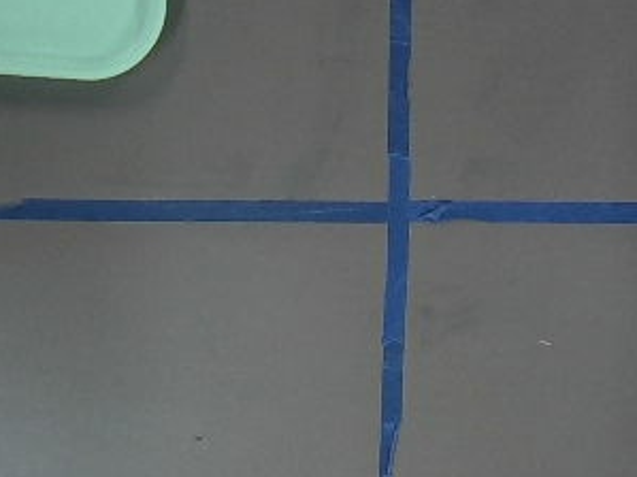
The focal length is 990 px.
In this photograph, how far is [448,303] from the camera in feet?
1.500

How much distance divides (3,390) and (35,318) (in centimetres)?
3.7

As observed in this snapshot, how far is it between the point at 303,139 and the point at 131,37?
3.46 inches

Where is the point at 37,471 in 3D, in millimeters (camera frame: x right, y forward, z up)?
(-131, 452, -109)

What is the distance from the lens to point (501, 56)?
1.486 ft

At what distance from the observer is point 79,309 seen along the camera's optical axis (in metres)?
0.450

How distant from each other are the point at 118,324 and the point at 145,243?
3.9 cm

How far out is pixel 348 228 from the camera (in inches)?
17.86

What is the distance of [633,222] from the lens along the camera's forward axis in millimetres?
459

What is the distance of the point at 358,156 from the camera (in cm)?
45.2

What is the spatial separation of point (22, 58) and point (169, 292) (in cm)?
12.1

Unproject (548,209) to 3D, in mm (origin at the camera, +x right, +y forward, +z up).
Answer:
(105, 457, 13)

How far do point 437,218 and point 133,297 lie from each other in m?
0.144

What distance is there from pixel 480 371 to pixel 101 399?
6.95 inches

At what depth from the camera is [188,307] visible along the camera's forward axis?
1.482 feet

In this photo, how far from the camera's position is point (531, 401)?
18.15 inches

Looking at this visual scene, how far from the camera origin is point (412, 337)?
0.457 metres

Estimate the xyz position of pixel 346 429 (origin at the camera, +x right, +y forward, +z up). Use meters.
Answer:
(0.013, 0.458, -0.089)
